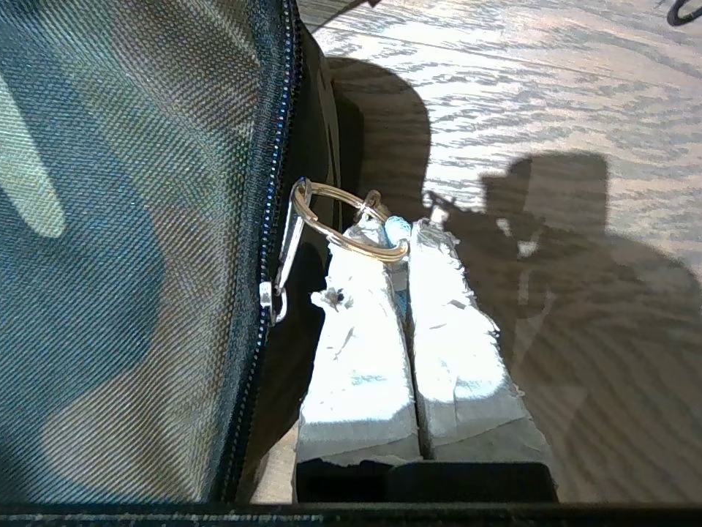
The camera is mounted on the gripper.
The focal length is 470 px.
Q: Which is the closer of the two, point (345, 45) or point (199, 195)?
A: point (199, 195)
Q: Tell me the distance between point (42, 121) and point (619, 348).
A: 29.0 cm
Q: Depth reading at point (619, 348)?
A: 26.9 cm
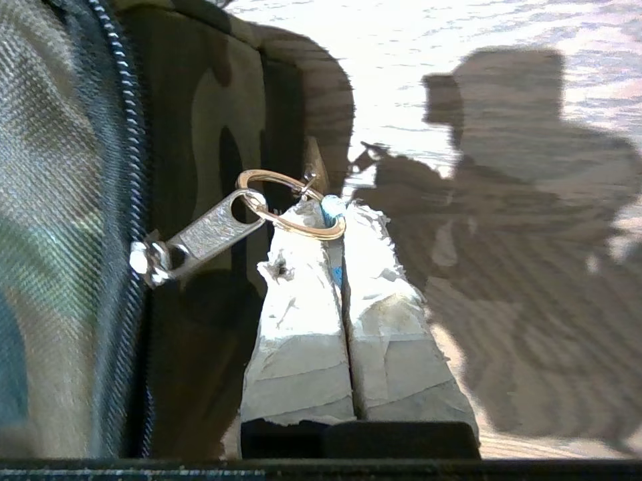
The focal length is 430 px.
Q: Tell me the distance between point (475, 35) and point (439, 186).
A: 7.9 cm
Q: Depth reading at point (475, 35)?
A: 22.3 cm
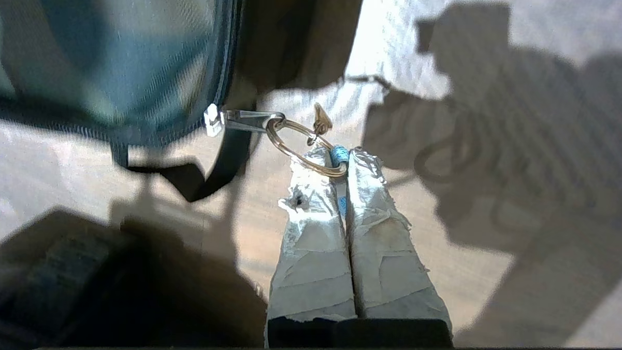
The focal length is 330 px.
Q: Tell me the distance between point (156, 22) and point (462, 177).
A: 27.3 cm
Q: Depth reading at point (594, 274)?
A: 31.9 cm
